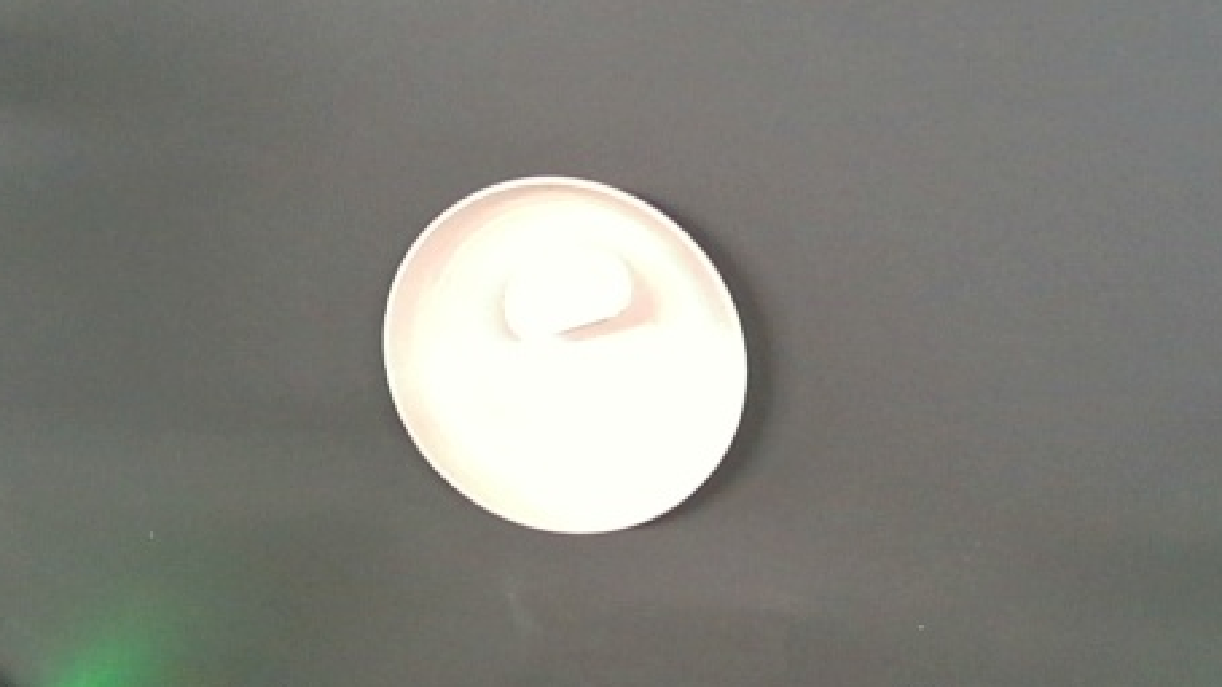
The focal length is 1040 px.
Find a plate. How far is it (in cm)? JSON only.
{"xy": [584, 425], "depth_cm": 56.8}
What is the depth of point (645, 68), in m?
0.52
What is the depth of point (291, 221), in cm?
57.0
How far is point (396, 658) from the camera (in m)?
0.65
